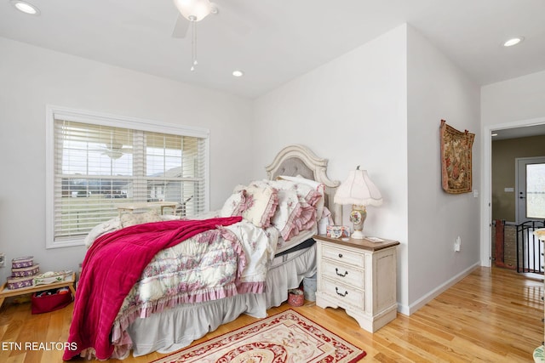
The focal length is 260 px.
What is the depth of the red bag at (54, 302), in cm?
248.0
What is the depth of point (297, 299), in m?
2.561
